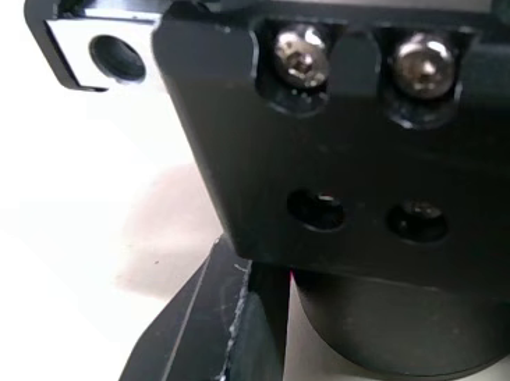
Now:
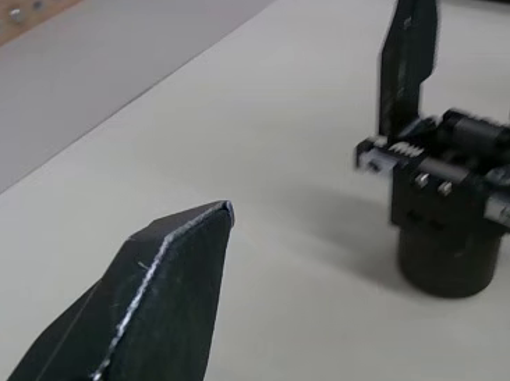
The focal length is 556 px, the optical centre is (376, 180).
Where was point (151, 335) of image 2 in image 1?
on the gripper
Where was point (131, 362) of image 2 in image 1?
on the gripper
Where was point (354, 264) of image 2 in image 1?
hidden
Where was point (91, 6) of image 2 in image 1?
out of view
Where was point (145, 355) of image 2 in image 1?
on the gripper
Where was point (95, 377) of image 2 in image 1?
on the gripper
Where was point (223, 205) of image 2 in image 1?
on the gripper
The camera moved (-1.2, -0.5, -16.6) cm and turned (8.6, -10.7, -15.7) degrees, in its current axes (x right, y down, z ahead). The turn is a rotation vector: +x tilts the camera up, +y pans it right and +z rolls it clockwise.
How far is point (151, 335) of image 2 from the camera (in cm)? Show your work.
Same point in image 1: it moves with the camera, so can't triangulate
Estimated depth: about 6.8 cm
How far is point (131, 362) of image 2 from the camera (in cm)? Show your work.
Same point in image 1: it moves with the camera, so can't triangulate
Estimated depth: about 6.3 cm
